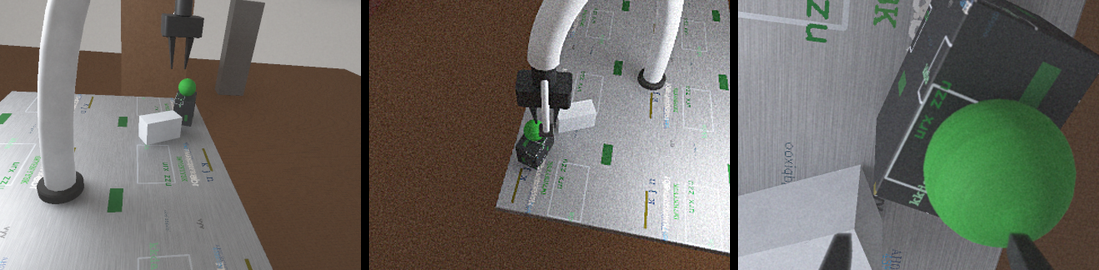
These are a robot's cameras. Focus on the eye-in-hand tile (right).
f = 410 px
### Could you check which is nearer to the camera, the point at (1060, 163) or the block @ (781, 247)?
point at (1060, 163)

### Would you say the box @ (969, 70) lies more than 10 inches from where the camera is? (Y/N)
N

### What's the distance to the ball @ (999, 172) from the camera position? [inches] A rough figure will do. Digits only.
5

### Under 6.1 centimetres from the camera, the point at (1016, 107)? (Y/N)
N

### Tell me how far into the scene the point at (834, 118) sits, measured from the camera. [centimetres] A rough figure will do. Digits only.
27

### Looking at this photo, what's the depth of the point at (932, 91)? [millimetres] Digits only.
176

